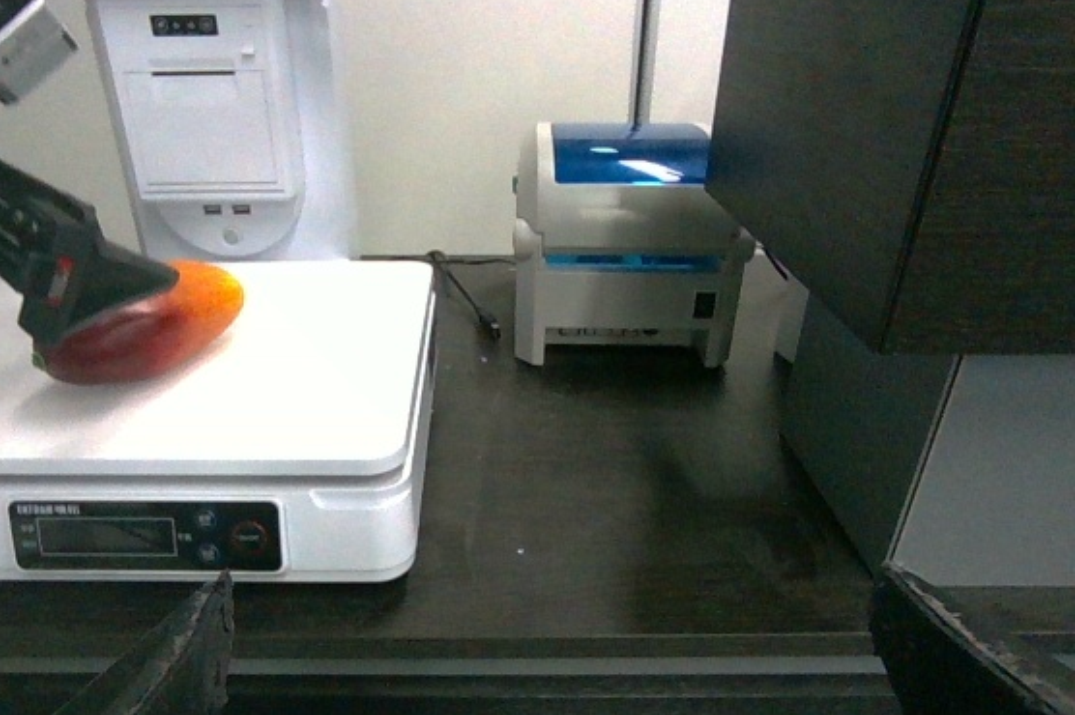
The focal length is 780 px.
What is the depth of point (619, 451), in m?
0.541
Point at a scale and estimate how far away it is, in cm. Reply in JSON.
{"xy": [178, 487], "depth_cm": 37.0}
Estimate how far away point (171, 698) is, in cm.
8.3
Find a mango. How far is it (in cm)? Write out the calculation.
Position in the image: (140, 341)
Opposite edges: (66, 381), (235, 277)
Apparent size = sqrt((235 - 66)^2 + (381 - 277)^2) = 198 px
Physical size: about 11.3 cm
Depth = focal length * physical size / apparent size = 780 * 11.3 / 198 = 44.5 cm
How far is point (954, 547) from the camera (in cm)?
39.9
